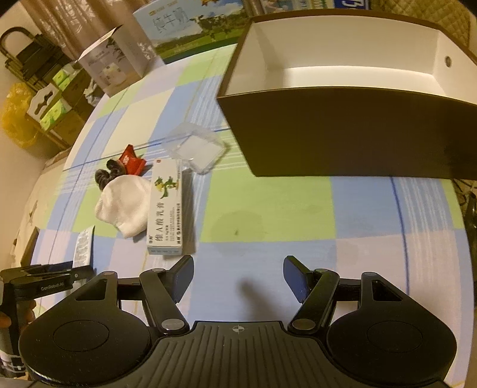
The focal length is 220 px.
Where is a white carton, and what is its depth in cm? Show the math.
Location: (164, 221)
Endpoints: (149, 206), (181, 207)
Size in the image = sqrt((181 - 149)^2 + (207 - 206)^2) = 32 px
Actual size: about 3.7 cm
Depth = focal length * actual size / size in the image = 220 * 3.7 / 32 = 25.4 cm
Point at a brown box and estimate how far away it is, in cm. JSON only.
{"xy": [325, 92], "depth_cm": 13.7}
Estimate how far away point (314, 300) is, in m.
0.070
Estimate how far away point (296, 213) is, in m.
0.228
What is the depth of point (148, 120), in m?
0.410
